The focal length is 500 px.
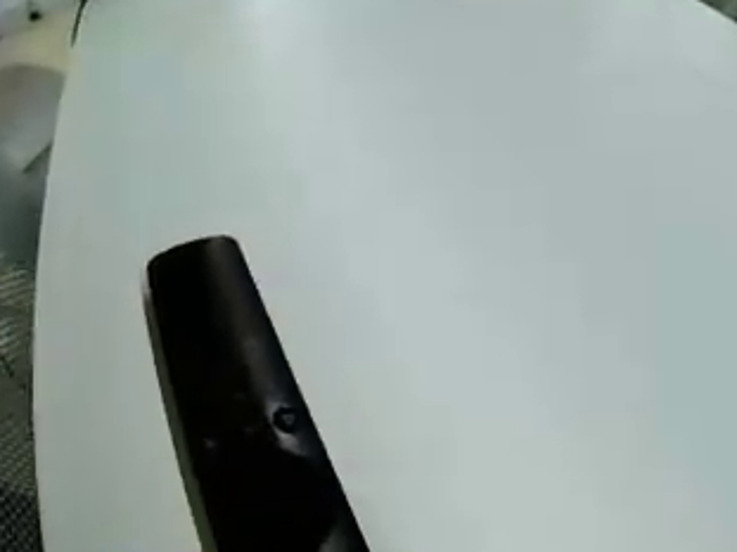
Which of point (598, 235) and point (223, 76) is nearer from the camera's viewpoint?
point (598, 235)

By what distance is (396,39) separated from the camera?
379 mm

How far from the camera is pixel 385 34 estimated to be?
386 millimetres

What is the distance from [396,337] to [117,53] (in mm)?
372

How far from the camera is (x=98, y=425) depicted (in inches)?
6.02

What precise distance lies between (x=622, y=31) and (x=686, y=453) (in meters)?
0.495

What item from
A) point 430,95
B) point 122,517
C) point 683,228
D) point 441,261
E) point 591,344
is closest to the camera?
point 122,517

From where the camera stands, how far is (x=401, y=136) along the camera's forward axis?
276mm

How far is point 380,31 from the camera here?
388 mm

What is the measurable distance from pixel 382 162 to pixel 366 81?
9.6cm

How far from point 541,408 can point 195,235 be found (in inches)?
6.38

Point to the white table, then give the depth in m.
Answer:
(610, 316), 0.197 m

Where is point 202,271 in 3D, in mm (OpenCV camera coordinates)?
(-61, -2, 177)

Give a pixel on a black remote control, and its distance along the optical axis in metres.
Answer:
(252,434), 0.133 metres

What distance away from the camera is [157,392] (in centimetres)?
16.4

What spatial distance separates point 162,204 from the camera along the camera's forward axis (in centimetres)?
23.0

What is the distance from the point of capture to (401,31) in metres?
0.391

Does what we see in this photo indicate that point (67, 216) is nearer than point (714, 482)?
No

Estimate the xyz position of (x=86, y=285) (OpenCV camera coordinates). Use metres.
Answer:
(-0.123, 0.002, 0.195)
